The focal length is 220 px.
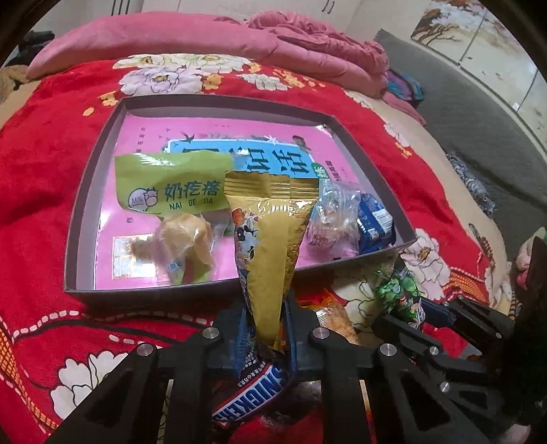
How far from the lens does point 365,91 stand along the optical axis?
812 mm

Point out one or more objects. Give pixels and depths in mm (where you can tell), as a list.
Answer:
- pink quilt (202, 39)
- green milk-candy bag (170, 185): 117 mm
- long yellow snack packet (269, 240): 87 mm
- grey box (78, 222)

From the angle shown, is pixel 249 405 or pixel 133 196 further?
pixel 133 196

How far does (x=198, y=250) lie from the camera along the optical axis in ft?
0.391

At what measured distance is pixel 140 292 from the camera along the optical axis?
0.091m

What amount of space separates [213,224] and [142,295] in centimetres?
6.9

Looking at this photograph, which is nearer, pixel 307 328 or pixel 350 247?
pixel 307 328

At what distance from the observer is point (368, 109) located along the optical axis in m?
0.478

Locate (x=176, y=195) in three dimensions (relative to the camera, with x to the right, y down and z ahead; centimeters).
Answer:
(-5.9, -1.7, 12.3)

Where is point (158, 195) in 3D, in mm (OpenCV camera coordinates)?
(-67, -16, 114)

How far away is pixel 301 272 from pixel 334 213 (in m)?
0.057

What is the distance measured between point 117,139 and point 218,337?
217mm

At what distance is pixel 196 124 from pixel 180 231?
0.557 feet

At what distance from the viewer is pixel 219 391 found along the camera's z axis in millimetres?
85

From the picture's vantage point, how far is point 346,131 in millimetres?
292

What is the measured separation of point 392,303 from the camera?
120 mm

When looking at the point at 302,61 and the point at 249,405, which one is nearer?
the point at 249,405

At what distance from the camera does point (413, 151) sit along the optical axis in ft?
1.389
